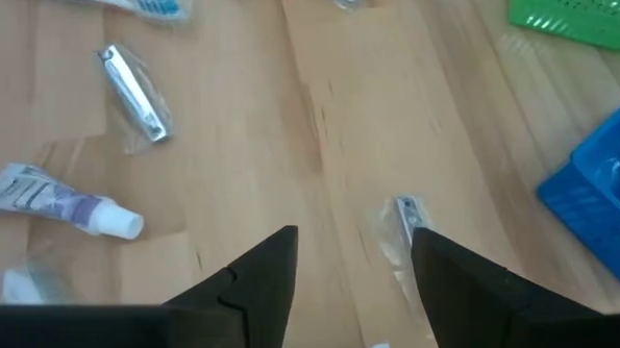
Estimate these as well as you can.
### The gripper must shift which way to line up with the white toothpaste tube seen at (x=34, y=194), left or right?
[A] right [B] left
[B]

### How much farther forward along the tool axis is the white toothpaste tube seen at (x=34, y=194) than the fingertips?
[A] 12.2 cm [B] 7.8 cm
[B]

